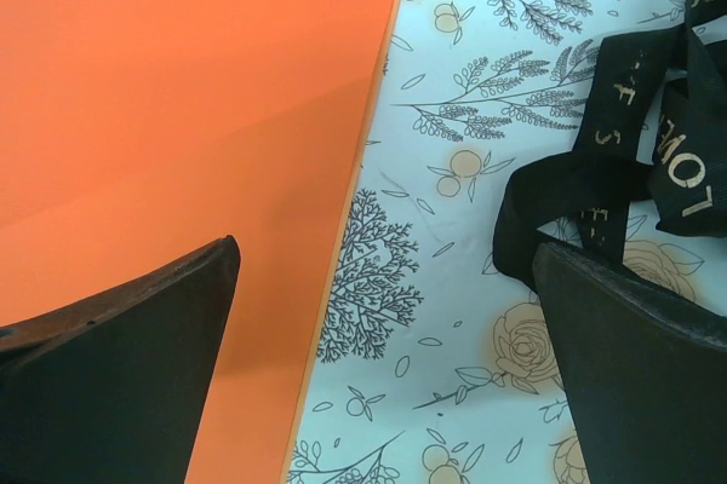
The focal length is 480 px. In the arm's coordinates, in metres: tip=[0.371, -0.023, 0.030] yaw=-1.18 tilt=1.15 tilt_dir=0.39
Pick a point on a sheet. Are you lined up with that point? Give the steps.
Sheet: pixel (434, 384)
Where the gripper would land, going straight down: (385, 261)
Offset right in the picture ~ 0.016 m
Offset up in the picture ~ -0.041 m
Picture right, in the arm's axes = (cos(yaw), sin(yaw)) = (cos(-1.18), sin(-1.18)) = (0.381, -0.925)
Picture up, in the arm's axes = (-sin(yaw), cos(yaw)) = (0.925, 0.381)
Move = offset right * picture right + offset up * picture up = 0.016 * (0.381, -0.925) + (-0.041) * (0.925, 0.381) = (-0.032, -0.030) m
New position = tip + move = (0.371, -0.023) + (-0.032, -0.030) = (0.339, -0.053) m
Distance to move = sqrt((-0.032)**2 + (-0.030)**2) = 0.044 m
Lined up (within 0.02 m)? 0.044 >= 0.02, so no
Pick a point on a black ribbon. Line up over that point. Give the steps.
Black ribbon: pixel (709, 182)
Where the gripper would land, going straight down: (385, 261)
Offset right in the picture ~ 0.098 m
Offset up in the picture ~ 0.019 m
Picture right, in the arm's axes = (cos(yaw), sin(yaw)) = (cos(-1.18), sin(-1.18)) = (0.381, -0.925)
Picture up, in the arm's axes = (-sin(yaw), cos(yaw)) = (0.925, 0.381)
Move = offset right * picture right + offset up * picture up = 0.098 * (0.381, -0.925) + 0.019 * (0.925, 0.381) = (0.055, -0.083) m
New position = tip + move = (0.371, -0.023) + (0.055, -0.083) = (0.426, -0.106) m
Distance to move = sqrt(0.055**2 + (-0.083)**2) = 0.100 m
Lined up already (within 0.02 m)? 0.100 >= 0.02, so no
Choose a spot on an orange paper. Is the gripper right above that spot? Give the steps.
Orange paper: pixel (189, 49)
Where the gripper would land, going straight down: (385, 261)
Offset right in the picture ~ -0.078 m
Offset up in the picture ~ 0.083 m
Picture right, in the arm's axes = (cos(yaw), sin(yaw)) = (cos(-1.18), sin(-1.18)) = (0.381, -0.925)
Picture up, in the arm's axes = (-sin(yaw), cos(yaw)) = (0.925, 0.381)
Move = offset right * picture right + offset up * picture up = -0.078 * (0.381, -0.925) + 0.083 * (0.925, 0.381) = (0.047, 0.104) m
New position = tip + move = (0.371, -0.023) + (0.047, 0.104) = (0.418, 0.081) m
Distance to move = sqrt(0.047**2 + 0.104**2) = 0.114 m
Lined up (within 0.02 m)? 0.114 >= 0.02, so no
